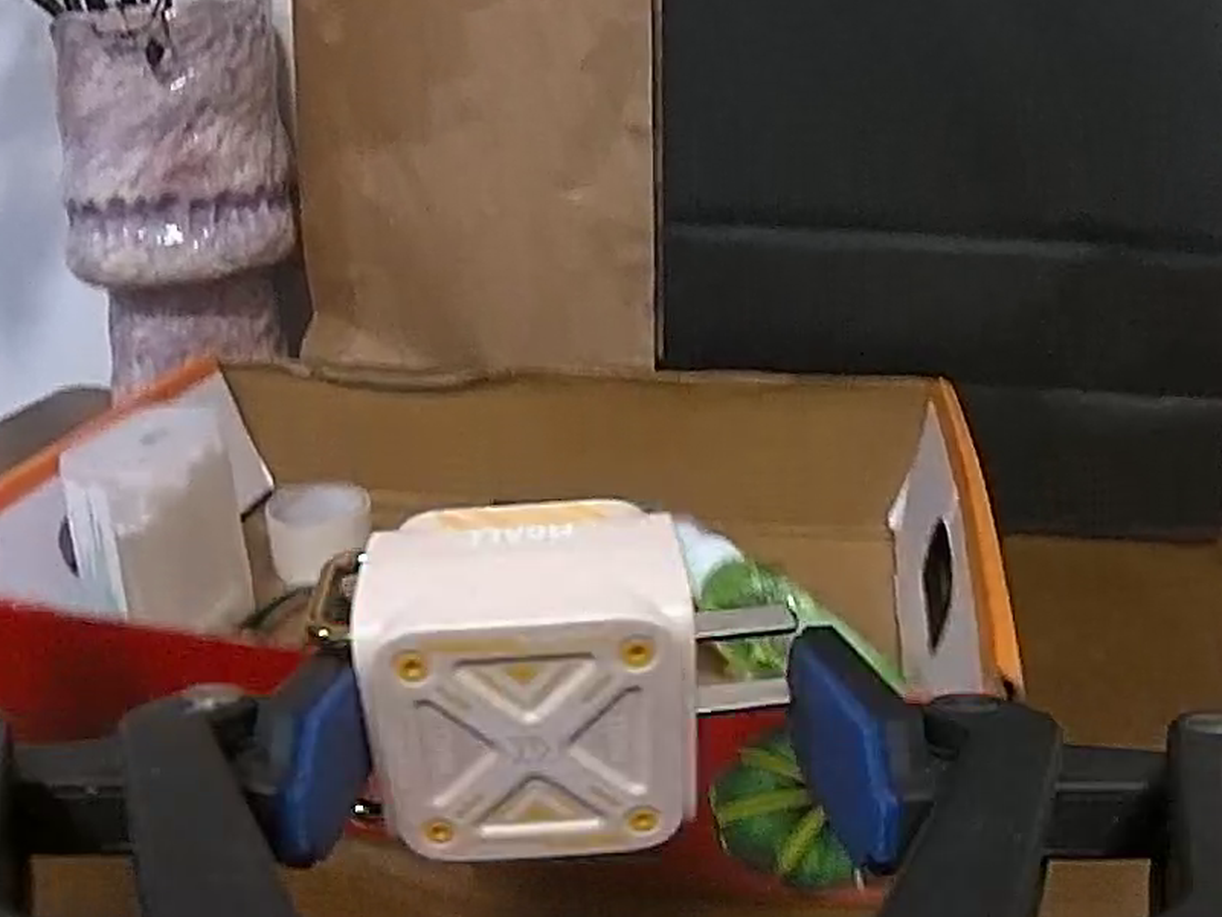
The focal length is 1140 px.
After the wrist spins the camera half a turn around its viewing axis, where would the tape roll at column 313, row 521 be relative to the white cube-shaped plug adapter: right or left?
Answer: right
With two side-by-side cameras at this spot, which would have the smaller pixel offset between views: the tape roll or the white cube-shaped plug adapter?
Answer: the tape roll
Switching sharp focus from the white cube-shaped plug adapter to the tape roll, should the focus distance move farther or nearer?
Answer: farther
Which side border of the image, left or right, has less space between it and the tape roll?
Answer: left
